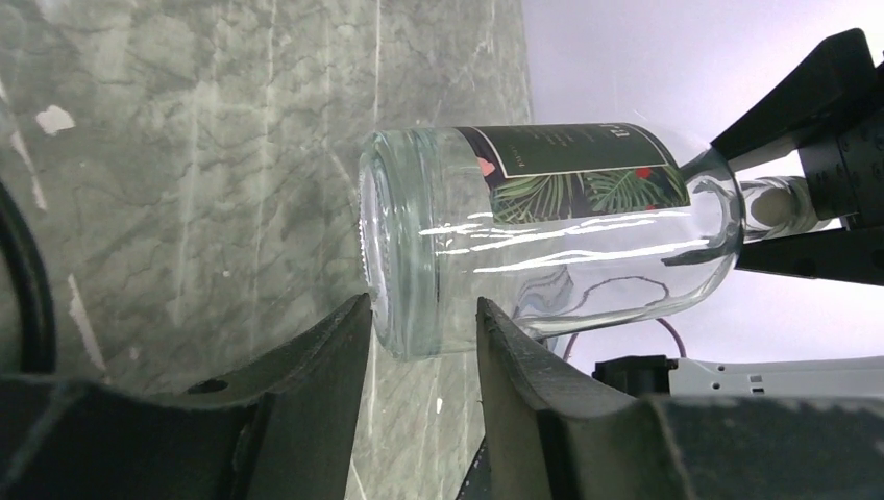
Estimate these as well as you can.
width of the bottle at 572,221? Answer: Probably around 80 millimetres.
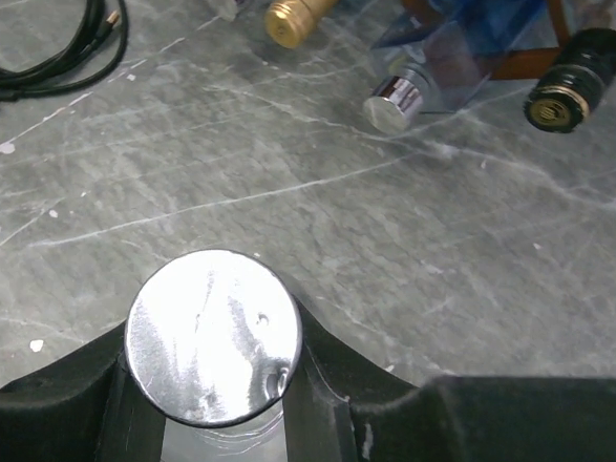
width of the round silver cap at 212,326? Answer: Probably around 33 millimetres.
